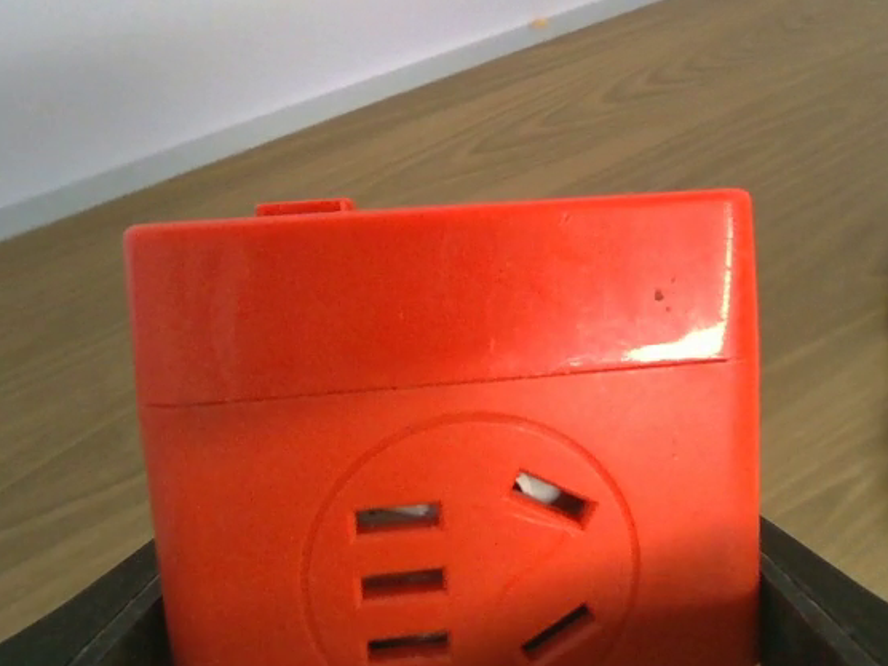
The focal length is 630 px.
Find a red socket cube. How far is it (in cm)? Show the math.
Position in the image: (436, 438)
Edge pixels: (144, 447), (759, 432)
Size in pixels = √((759 − 144)² + (447 − 432)²) = 615 px
True size ≈ 5.7 cm
Depth = focal length × true size / size in pixels = 630 × 5.7 / 615 = 5.8 cm
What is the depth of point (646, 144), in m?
0.358
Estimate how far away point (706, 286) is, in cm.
5.7
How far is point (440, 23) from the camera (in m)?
0.374
